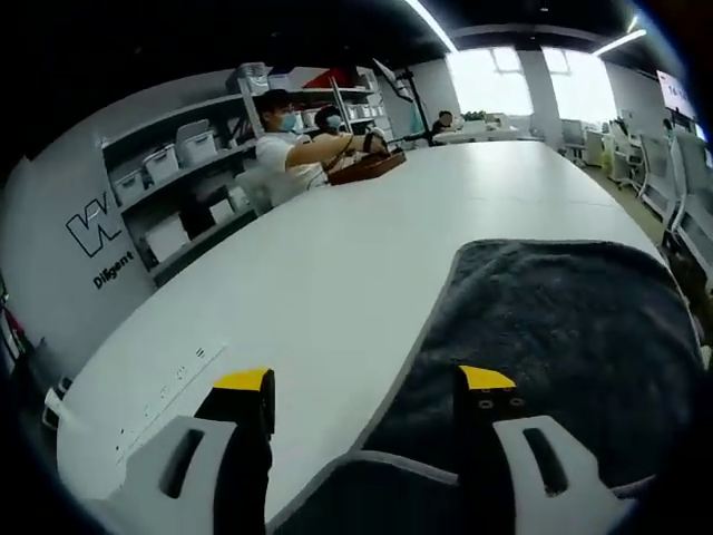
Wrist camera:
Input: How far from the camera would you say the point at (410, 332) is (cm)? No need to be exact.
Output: ~20 cm
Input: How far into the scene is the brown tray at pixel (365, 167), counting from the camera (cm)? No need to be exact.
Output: ~91 cm
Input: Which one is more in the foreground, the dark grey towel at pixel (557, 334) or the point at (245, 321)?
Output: the dark grey towel at pixel (557, 334)
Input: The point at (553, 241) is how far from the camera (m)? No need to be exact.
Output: ~0.22 m
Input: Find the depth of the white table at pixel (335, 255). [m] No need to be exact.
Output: ~0.38 m
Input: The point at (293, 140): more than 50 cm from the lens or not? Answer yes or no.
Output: yes
